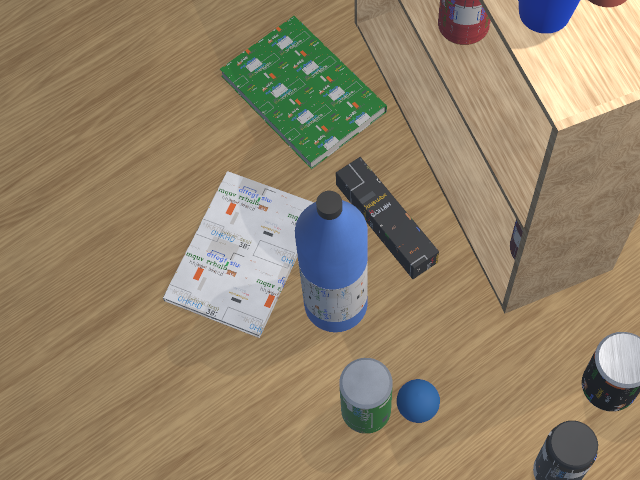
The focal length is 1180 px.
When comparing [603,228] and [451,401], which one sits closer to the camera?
[603,228]

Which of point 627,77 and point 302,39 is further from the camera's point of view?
point 302,39

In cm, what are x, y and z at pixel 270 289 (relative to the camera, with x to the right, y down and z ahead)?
(-6.8, 6.8, 162.9)

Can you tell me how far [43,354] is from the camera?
5.300ft

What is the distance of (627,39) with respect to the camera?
1.203m

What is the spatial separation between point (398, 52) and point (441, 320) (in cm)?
43.3

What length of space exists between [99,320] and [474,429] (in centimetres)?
53.3

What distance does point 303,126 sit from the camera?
1727mm

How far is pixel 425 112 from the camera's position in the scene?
5.713ft

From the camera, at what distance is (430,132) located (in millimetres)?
1727

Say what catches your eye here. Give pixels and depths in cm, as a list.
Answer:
- ball (418, 401): 151.1 cm

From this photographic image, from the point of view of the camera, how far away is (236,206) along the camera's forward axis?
1.684 metres

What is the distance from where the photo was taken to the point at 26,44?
183.0cm

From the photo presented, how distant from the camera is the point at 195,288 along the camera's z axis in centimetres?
163.4

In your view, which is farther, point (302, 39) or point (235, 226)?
point (302, 39)

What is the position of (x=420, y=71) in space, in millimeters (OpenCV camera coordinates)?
(151, -253, 1771)

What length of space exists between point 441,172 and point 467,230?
3.87 inches

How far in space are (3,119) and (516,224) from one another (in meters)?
0.783
